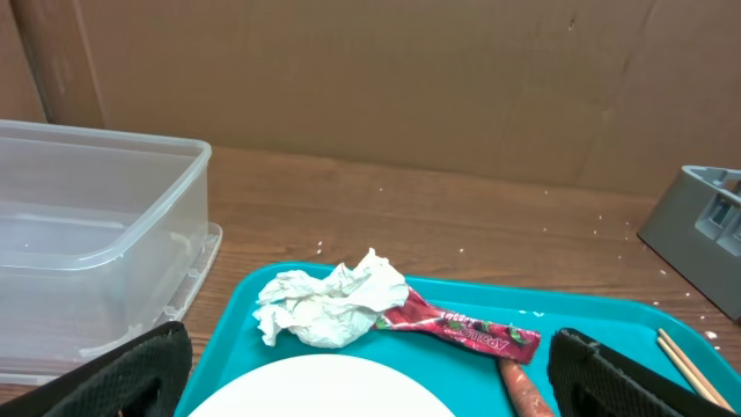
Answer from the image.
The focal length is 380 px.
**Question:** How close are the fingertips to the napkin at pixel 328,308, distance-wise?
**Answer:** roughly 186mm

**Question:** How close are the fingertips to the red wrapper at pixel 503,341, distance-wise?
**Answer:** roughly 223mm

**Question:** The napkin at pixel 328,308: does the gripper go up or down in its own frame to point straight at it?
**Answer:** down

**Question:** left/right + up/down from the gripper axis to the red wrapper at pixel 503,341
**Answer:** right 100mm / down 142mm

